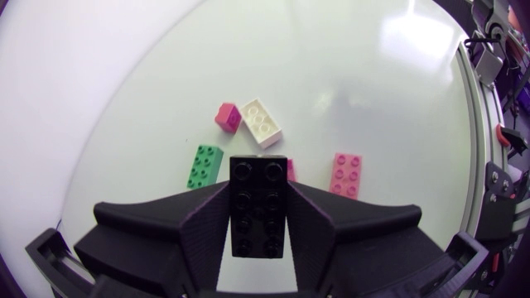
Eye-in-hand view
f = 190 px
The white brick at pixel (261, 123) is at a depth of 234 millimetres.
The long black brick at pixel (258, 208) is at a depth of 95 millimetres.
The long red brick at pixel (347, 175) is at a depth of 174 millimetres.
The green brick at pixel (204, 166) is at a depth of 232 millimetres.
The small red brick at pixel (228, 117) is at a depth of 243 millimetres.
